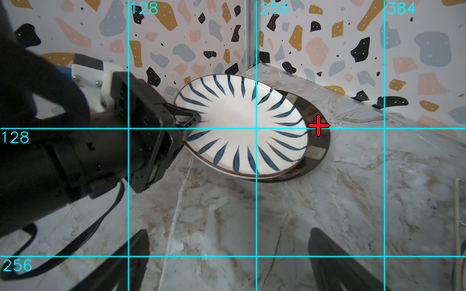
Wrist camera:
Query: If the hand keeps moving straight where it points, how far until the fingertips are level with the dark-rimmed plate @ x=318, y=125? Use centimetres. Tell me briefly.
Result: 20.9 cm more.
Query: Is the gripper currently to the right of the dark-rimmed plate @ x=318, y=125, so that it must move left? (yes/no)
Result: no
